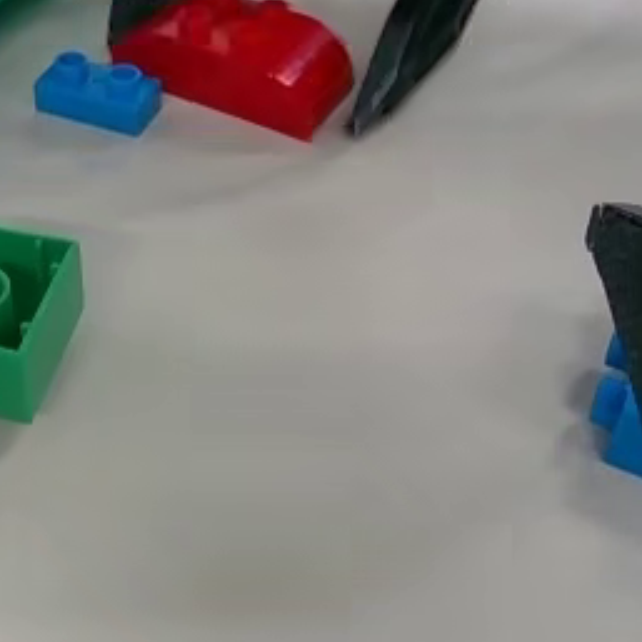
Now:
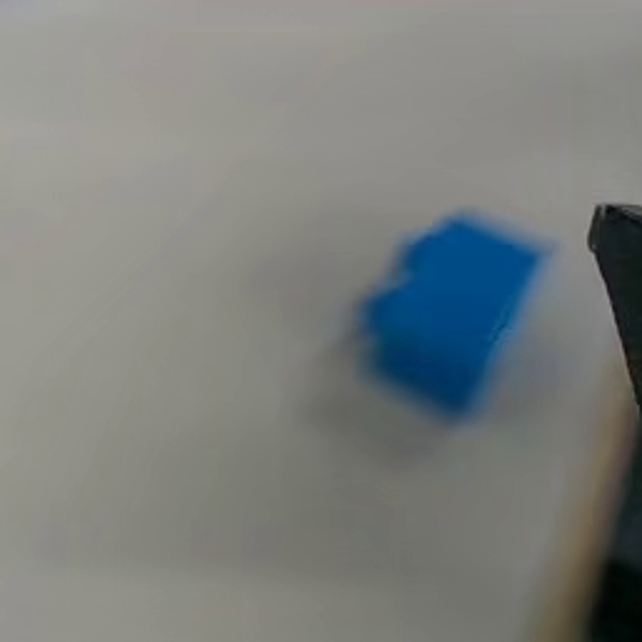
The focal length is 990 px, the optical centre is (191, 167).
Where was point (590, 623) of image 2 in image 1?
out of view
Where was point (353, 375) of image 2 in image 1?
[591, 458]
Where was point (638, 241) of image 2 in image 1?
on the gripper
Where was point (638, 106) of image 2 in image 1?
out of view
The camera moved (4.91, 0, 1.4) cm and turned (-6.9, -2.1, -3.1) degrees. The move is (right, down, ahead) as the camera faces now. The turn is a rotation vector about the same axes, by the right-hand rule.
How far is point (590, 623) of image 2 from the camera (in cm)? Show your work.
In image 1: out of view, so can't triangulate
Depth by eye ≈ 13.7 cm
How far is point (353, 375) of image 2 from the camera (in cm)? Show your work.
In image 1: (591, 458)
Lens distortion: small
Without the rotation = (591, 458) rotated by (6.9, 2.1, 3.1) degrees = (609, 357)
Disparity in x = 609 - 353 = 256 px
Pixels from centre = 609 - 191 = 418 px
Depth = (focal length * move right - pixels from centre * move ahead) / disparity = (990 * 4.91 - 418 * 1.4) / 256 = (4860.9 - 585.2) / 256 = 4275.7 / 256 = 16.7 cm
